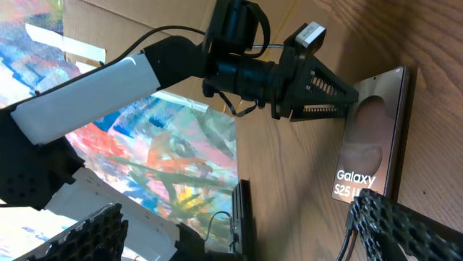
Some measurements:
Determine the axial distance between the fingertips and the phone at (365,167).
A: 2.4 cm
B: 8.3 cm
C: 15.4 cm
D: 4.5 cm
C: 15.4 cm
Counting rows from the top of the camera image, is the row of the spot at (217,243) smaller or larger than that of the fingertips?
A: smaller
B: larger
B: larger
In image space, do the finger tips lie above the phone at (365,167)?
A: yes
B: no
B: no
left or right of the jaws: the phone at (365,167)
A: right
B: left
A: right
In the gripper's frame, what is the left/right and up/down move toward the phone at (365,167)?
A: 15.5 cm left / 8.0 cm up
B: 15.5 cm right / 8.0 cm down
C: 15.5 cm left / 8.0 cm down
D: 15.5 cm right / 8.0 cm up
B: 15.5 cm right / 8.0 cm down
